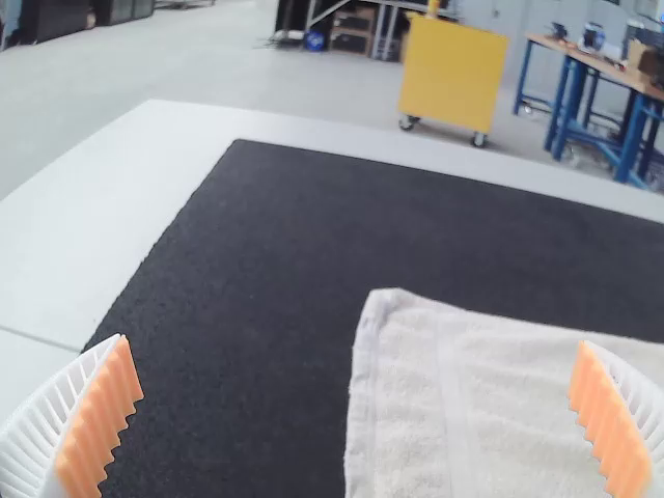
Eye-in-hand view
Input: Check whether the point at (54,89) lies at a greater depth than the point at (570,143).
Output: nope
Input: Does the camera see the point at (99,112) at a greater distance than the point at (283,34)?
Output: nope
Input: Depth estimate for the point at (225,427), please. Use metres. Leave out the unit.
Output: 0.35
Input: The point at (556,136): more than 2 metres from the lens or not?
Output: yep
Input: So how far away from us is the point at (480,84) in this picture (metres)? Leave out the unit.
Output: 3.88
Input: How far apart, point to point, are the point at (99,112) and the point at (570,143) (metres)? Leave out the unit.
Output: 3.82
